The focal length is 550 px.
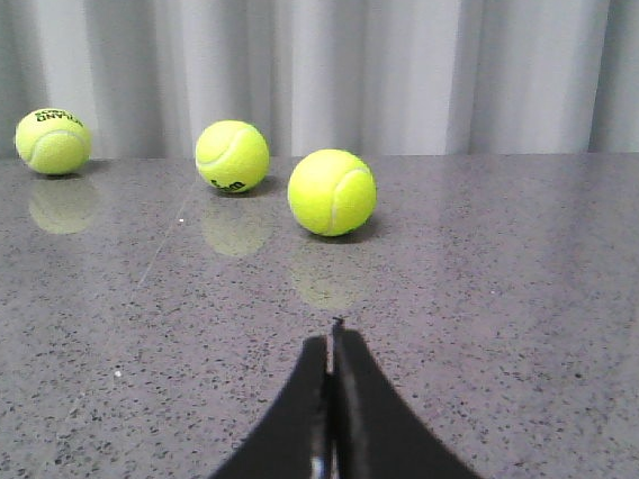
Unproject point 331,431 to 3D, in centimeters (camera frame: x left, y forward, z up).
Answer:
(-0.2, 8.8, -3.0)

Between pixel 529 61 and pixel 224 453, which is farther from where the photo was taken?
pixel 529 61

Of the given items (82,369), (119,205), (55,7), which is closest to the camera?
(82,369)

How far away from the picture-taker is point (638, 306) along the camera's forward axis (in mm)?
340

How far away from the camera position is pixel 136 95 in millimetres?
638

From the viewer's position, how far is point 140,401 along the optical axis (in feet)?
0.84

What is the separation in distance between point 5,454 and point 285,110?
0.50m

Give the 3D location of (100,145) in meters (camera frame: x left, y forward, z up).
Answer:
(0.249, 0.634, 0.107)

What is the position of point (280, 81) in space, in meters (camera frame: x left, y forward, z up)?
(0.046, 0.646, 0.186)

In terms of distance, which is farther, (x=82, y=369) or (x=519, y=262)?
(x=519, y=262)

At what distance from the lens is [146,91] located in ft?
2.11

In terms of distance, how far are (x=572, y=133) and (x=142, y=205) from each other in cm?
51.0

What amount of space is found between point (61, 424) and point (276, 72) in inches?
19.28

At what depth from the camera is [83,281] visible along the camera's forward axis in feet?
1.18

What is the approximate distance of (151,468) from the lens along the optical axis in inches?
8.65

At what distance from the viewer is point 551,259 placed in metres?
0.40

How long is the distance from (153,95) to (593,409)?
565 mm

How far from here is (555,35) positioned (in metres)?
0.63

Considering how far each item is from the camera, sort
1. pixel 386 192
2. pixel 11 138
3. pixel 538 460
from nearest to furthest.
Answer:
1. pixel 538 460
2. pixel 386 192
3. pixel 11 138

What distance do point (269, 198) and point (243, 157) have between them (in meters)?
0.04

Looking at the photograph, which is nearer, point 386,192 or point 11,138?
point 386,192

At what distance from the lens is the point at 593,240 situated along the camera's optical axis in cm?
43.4

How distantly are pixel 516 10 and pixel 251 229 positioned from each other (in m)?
0.42
